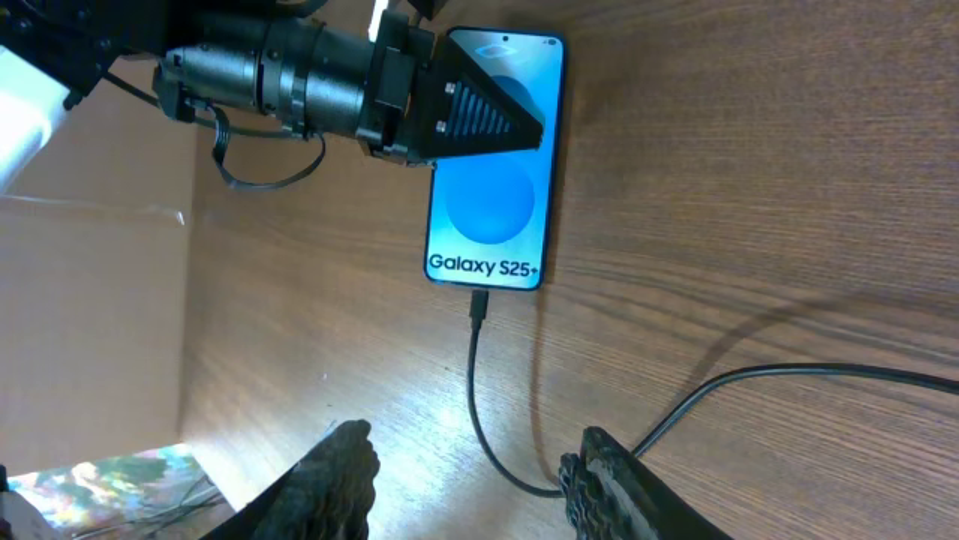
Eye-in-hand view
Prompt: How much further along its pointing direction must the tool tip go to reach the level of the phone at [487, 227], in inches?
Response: That'd be 8.5 inches.

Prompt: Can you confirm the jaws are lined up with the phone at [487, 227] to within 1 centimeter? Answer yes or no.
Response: no

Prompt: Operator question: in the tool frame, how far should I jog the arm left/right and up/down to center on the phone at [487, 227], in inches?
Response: Shift 0.3 inches to the right and 1.3 inches down.

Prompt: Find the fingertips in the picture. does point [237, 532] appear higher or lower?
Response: Point [237, 532] is lower in the picture.

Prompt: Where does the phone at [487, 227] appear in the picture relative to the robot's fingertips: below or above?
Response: The phone at [487, 227] appears above the robot's fingertips in the picture.

